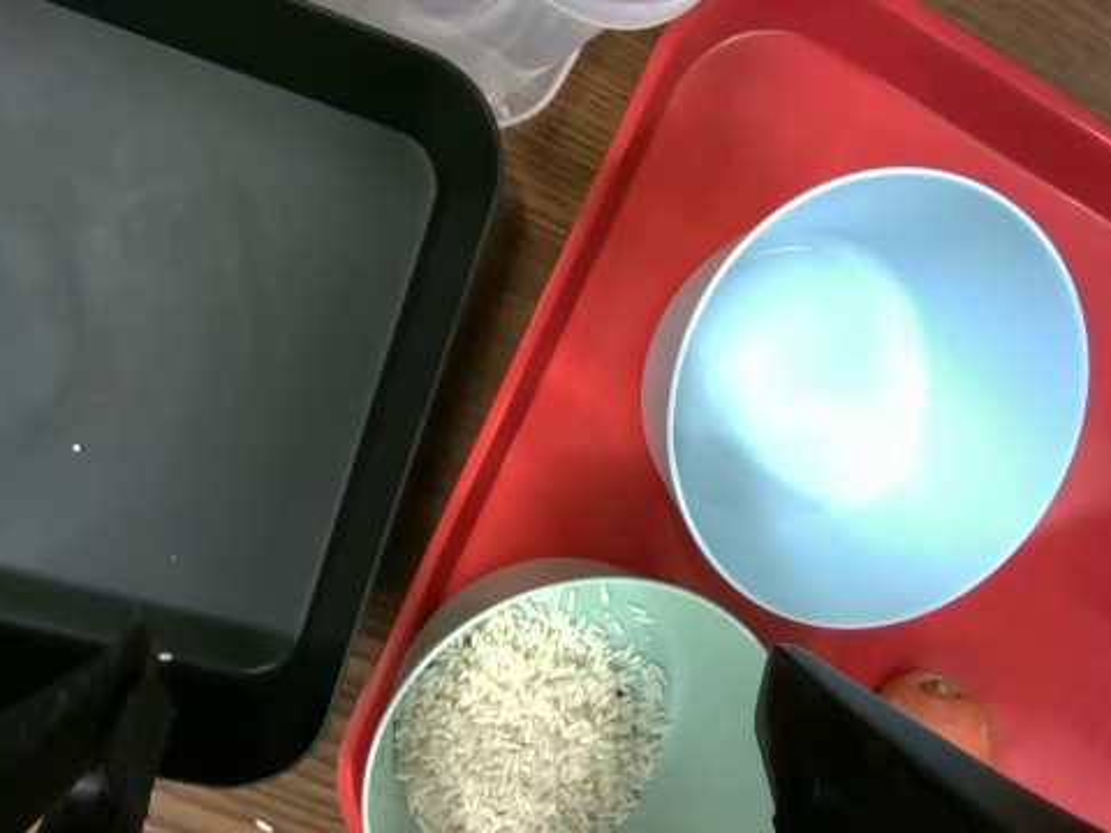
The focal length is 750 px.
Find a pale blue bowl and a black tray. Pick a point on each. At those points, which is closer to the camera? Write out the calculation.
Pale blue bowl: at (880, 396), depth: about 24.2 cm
Black tray: at (68, 301), depth: about 20.4 cm
Compare the depths: 20.4 < 24.2
Answer: black tray
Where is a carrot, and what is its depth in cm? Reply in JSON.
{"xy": [938, 709], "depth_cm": 24.3}
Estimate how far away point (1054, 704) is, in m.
0.278
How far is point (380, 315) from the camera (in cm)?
21.7
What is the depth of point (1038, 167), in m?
0.237
